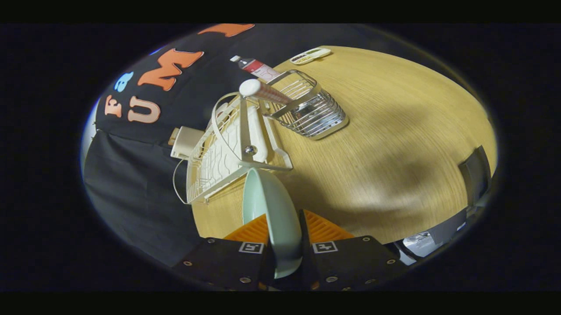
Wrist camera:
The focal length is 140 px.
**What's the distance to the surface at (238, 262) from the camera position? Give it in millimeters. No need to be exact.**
55 mm

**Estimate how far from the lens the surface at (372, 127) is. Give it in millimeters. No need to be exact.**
152 mm

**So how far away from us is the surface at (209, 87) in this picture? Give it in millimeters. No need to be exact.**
586 mm

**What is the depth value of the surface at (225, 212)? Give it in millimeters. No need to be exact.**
343 mm

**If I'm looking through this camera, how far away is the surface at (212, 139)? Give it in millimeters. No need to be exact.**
558 mm

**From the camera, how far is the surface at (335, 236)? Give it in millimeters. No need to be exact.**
87 mm

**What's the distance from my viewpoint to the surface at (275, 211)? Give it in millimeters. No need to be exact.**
100 mm

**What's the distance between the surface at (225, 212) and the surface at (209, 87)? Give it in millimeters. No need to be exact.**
703 mm

